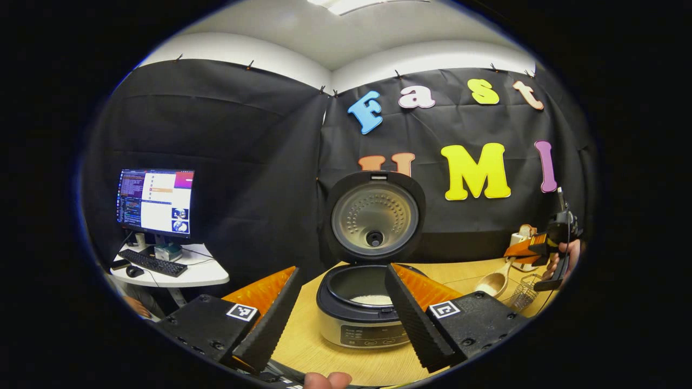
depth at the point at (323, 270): 39.5 in
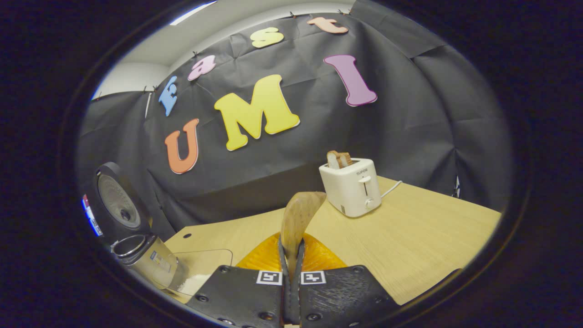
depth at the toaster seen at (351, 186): 14.7 in
